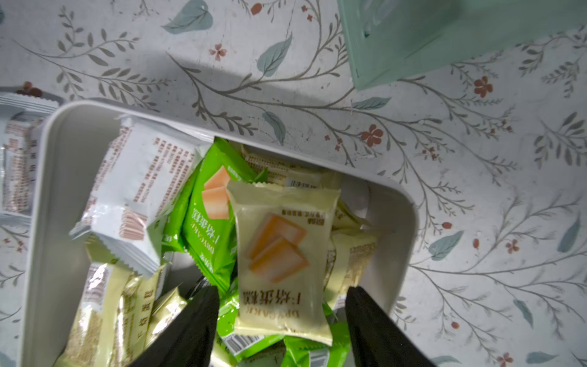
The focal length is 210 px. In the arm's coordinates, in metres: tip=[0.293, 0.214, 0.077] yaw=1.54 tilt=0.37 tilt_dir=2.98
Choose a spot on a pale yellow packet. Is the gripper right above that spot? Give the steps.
Pale yellow packet: pixel (282, 254)
Spot straight below the gripper: (285, 293)
Error right in the image ≈ -0.002 m
Error up in the image ≈ 0.019 m
Image right, in the arm's axes = (cos(yaw), sin(yaw)) = (cos(1.54), sin(1.54)) = (0.031, 1.000)
Image up, in the arm's axes = (-sin(yaw), cos(yaw)) = (-1.000, 0.031)
Move = error right × image right + error up × image up = -0.002 × (0.031, 1.000) + 0.019 × (-1.000, 0.031) = (-0.019, -0.001) m
Goal = tip + move = (0.293, 0.214) + (-0.019, -0.001) = (0.274, 0.213) m
Length of the move = √((-0.019)² + (-0.001)²) = 0.019 m
Lined up (within 0.02 m)? 0.019 < 0.02, so yes
